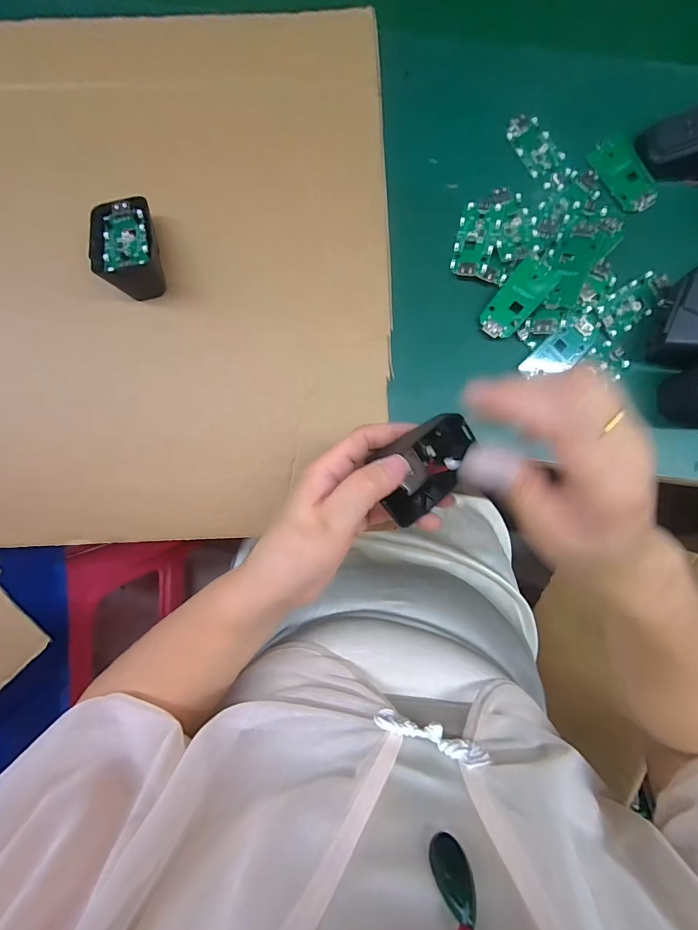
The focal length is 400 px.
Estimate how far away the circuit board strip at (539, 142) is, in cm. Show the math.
Endpoints: (512, 117), (554, 173)
True span ≈ 5.7 cm
Apparent span = √((554 - 512)² + (173 - 117)²) = 70 px
Distance = focal length · true span / apparent span = 400 · 5.7 / 70 = 32.6 cm
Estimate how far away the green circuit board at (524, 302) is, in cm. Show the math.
Endpoints: (547, 264), (488, 336)
True span ≈ 7.3 cm
Apparent span = √((547 - 488)² + (336 - 264)²) = 93 px
Distance = focal length · true span / apparent span = 400 · 7.3 / 93 = 31.4 cm
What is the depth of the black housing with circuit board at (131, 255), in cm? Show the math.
Endpoints: (137, 196), (137, 301)
True span ≈ 7.9 cm
Apparent span = 301 - 196 = 105 px
Distance = focal length · true span / apparent span = 400 · 7.9 / 105 = 30.1 cm
